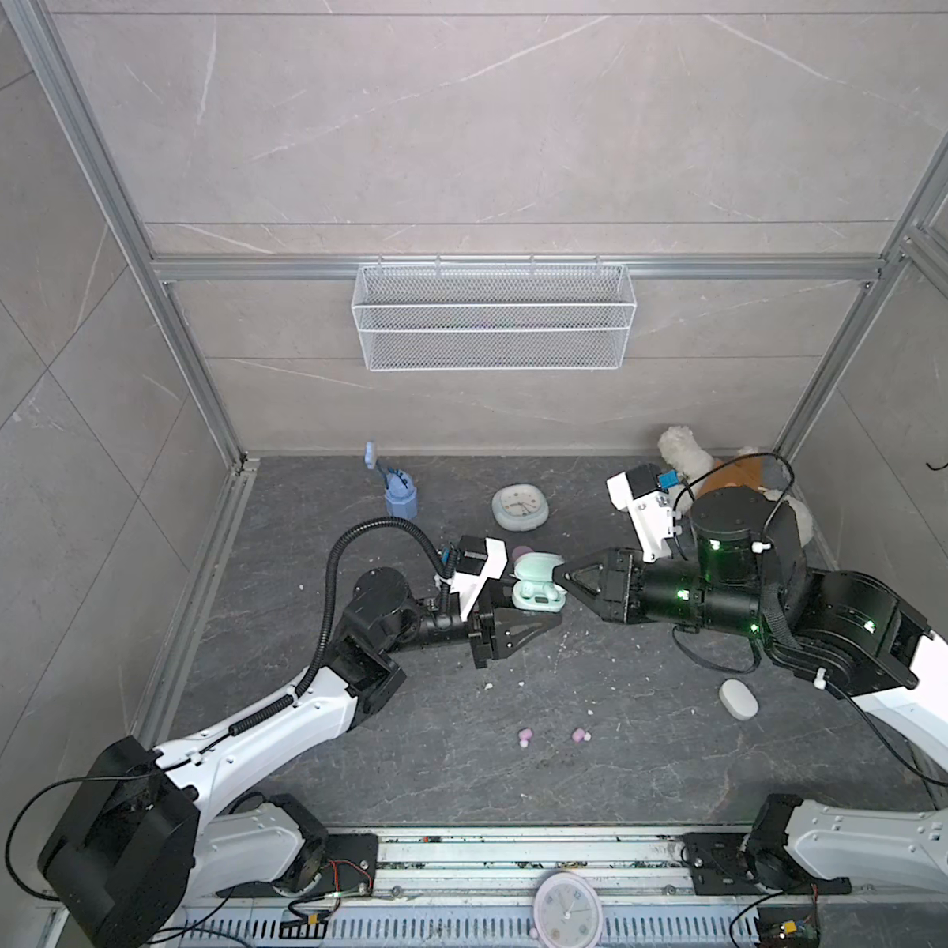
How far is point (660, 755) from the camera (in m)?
0.844
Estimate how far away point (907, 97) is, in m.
0.775
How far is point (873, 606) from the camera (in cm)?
41.3
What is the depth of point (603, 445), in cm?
124.9
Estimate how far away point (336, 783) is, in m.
0.819
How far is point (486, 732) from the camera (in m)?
0.866
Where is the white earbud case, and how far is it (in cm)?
(743, 705), 85.2 cm
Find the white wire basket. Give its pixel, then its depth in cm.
(407, 329), 95.5 cm
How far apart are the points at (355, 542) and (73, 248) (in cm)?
68.7
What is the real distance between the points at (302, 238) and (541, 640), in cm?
75.3
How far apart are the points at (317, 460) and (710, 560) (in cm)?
95.3
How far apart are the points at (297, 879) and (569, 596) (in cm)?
57.8
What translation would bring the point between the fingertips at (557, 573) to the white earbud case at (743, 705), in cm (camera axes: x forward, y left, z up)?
26.0, -30.9, -22.6
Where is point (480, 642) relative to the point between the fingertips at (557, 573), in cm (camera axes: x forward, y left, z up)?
0.9, 7.9, -7.4
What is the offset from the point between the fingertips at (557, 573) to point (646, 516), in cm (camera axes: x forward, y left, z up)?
-5.4, -7.7, 6.0
